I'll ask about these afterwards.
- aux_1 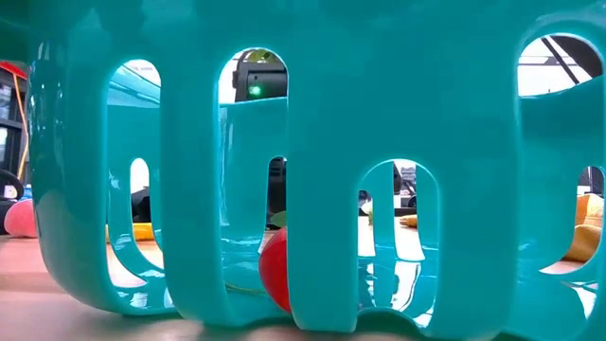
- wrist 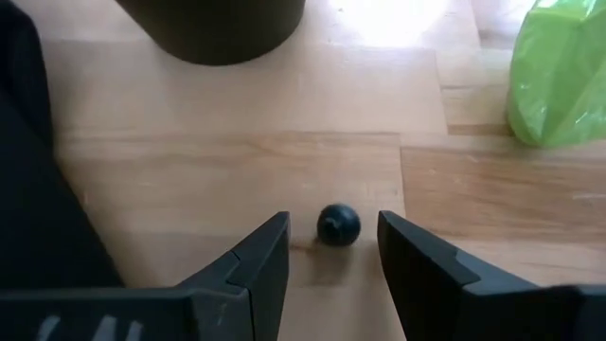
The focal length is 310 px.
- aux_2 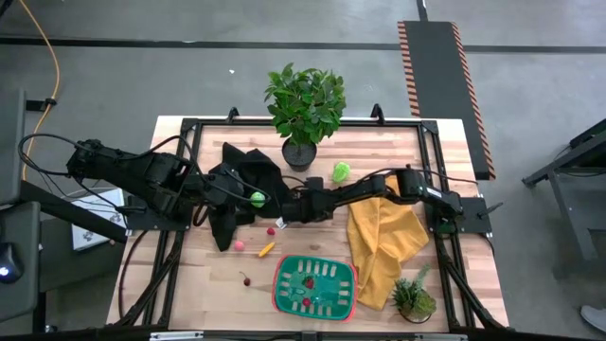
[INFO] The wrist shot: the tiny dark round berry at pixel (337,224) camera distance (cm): 10.5
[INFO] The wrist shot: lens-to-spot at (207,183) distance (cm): 12.2
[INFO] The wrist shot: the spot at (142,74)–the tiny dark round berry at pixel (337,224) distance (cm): 11.3
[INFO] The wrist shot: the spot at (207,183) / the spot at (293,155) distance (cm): 3.6
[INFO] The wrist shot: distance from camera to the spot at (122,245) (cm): 11.3
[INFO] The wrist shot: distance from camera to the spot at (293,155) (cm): 12.6
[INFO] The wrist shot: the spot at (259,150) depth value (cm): 12.7
